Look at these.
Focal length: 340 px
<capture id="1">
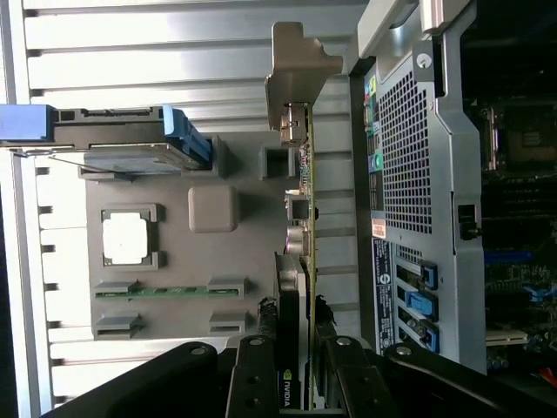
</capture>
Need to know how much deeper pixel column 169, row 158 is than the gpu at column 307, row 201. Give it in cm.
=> approximately 10.0 centimetres
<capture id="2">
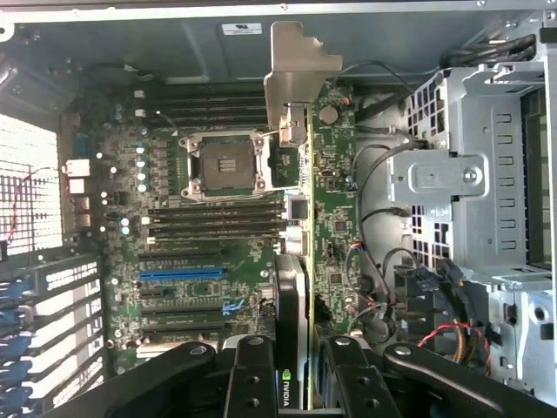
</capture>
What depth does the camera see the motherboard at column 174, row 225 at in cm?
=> approximately 37.4 centimetres
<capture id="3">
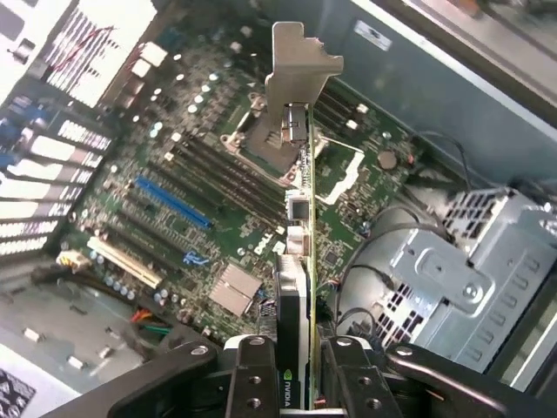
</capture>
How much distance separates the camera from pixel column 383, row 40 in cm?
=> approximately 26.4 centimetres
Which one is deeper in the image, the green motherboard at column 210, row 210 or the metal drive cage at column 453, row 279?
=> the green motherboard
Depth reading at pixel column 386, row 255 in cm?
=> approximately 39.0 centimetres
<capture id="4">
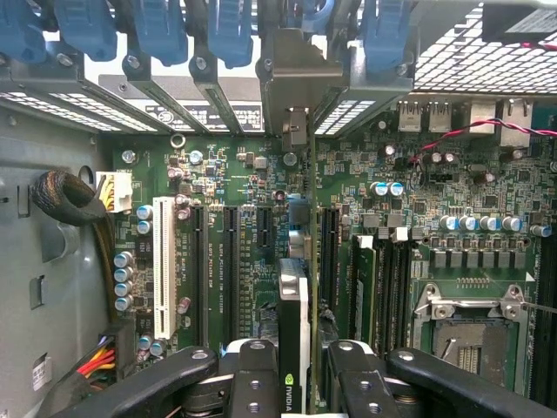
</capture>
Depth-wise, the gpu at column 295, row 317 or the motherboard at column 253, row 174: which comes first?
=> the gpu
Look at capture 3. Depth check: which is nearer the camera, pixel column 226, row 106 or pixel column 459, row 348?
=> pixel column 459, row 348
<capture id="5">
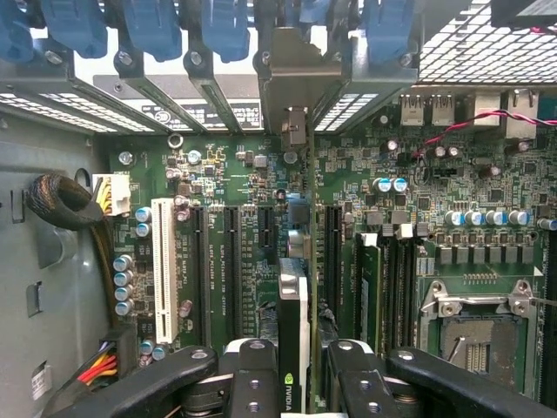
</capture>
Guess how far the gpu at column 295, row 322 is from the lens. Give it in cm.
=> approximately 12.2 centimetres
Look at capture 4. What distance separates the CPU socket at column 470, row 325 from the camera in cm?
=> approximately 22.2 centimetres
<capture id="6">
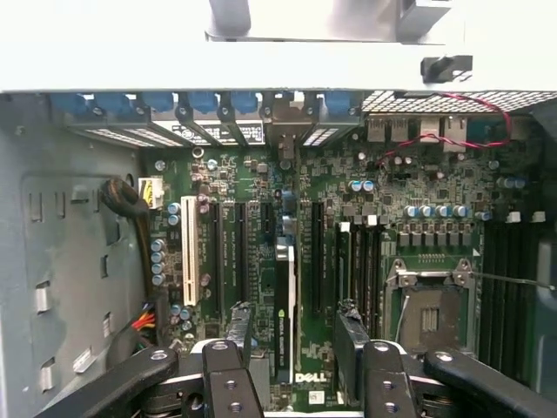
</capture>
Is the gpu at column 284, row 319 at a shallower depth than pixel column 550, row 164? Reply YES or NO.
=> YES
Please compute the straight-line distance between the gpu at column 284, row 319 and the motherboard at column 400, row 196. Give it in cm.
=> approximately 14.1 centimetres
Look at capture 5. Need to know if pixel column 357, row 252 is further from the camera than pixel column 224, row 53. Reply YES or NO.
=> YES
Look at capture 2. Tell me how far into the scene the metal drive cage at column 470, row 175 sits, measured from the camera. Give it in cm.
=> approximately 30.4 centimetres
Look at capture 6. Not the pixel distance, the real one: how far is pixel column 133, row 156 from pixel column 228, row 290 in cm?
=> approximately 13.0 centimetres
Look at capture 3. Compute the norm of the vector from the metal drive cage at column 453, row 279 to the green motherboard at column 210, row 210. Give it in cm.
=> approximately 24.7 centimetres
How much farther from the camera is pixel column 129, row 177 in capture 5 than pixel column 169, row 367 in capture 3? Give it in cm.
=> 11.8 centimetres
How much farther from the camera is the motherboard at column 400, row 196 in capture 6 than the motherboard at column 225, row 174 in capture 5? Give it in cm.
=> 6.9 centimetres
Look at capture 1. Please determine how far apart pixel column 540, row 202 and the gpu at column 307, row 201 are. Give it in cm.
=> approximately 31.9 centimetres
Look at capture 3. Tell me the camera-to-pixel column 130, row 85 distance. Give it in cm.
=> approximately 35.6 centimetres
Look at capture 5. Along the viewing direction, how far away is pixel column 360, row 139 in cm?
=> approximately 20.9 centimetres
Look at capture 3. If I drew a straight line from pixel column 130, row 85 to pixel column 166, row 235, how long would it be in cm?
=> approximately 16.2 centimetres
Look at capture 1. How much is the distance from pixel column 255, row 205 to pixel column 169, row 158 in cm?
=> approximately 12.3 centimetres
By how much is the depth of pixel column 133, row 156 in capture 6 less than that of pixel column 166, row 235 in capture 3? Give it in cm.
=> 11.1 centimetres
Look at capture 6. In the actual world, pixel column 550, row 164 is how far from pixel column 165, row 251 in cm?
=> approximately 31.7 centimetres
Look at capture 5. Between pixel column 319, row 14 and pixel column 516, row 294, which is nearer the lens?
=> pixel column 319, row 14
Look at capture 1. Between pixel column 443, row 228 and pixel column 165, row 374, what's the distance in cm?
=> approximately 17.4 centimetres
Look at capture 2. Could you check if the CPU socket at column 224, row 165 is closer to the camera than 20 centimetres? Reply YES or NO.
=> NO
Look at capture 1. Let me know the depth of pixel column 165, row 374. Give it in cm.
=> approximately 8.7 centimetres
